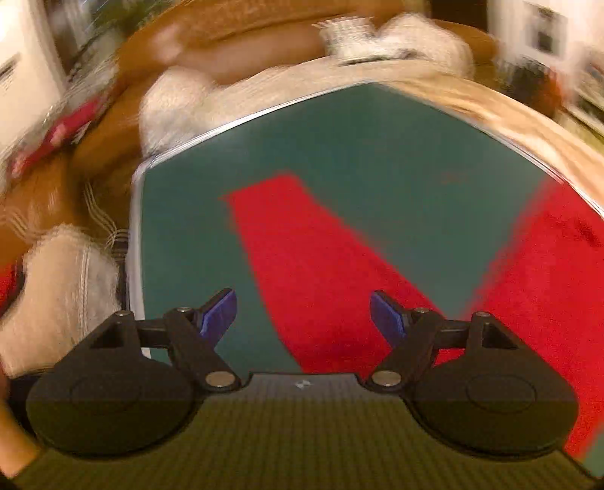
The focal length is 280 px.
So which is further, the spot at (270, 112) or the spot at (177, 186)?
The spot at (270, 112)

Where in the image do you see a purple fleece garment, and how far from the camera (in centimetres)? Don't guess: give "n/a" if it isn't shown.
n/a

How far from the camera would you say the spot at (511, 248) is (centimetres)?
24.9 centimeters

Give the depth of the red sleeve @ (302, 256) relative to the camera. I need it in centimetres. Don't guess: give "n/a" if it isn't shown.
29.7 centimeters

